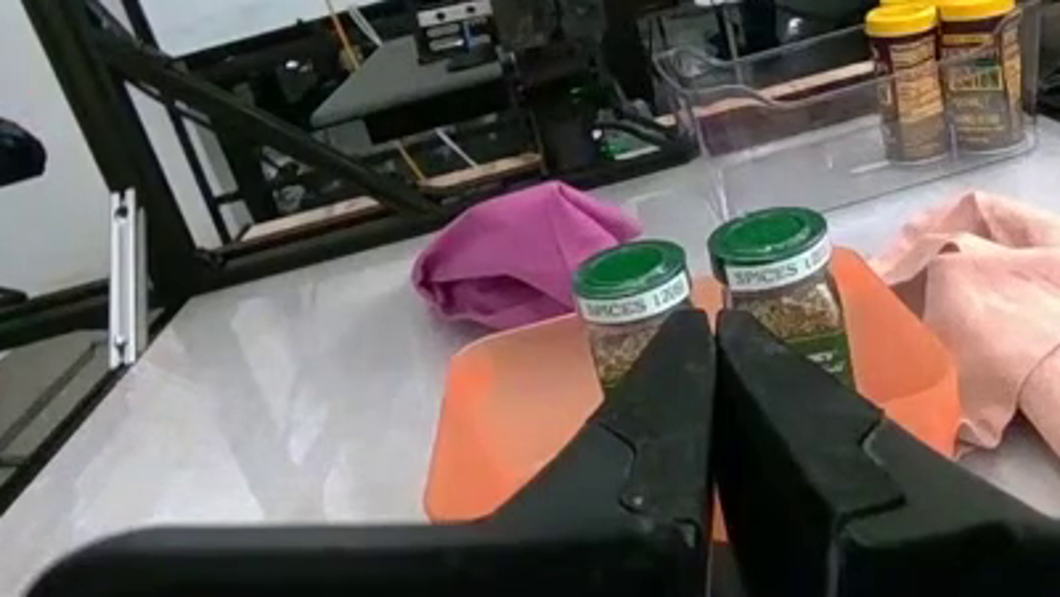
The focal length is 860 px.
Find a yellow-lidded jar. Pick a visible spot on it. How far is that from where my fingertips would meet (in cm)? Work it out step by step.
Where the fingertips would meet: pixel (718, 349), depth ≈ 10.9 cm
Yellow-lidded jar: pixel (904, 22), depth ≈ 59.5 cm
Forward = object depth − fingertip depth = 59.5 − 10.9 = 48.6 cm
Right of the fingertips ≈ 17.7 cm
Down from the fingertips ≈ -14.3 cm
Straight-line distance = √(forward² + right² + down²) = √(48.6² + 17.7² + (-14.3)²) = 53.7 cm
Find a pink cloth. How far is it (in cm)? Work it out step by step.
Pixel: (494, 271)
Edge pixels: (458, 320), (584, 195)
Apparent size = √((584 − 458)² + (320 − 195)²) = 177 px
Actual size ≈ 11.0 cm
Distance from the camera = focal length × actual size ÷ apparent size = 860 × 11.0 ÷ 177 = 53.4 cm
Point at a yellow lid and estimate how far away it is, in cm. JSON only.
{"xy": [987, 1], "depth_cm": 58.4}
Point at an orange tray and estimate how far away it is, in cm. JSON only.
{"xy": [523, 394], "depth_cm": 38.2}
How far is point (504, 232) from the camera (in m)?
0.530
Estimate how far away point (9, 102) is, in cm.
258.7
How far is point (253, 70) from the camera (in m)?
3.177
